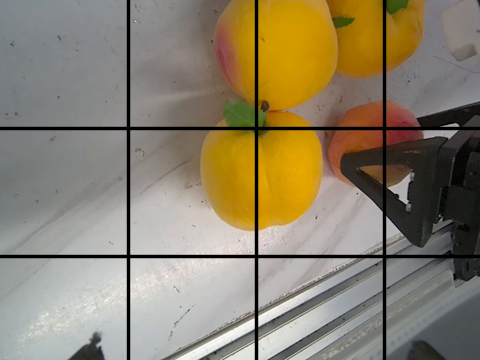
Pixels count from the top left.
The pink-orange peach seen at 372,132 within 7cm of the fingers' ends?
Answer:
no
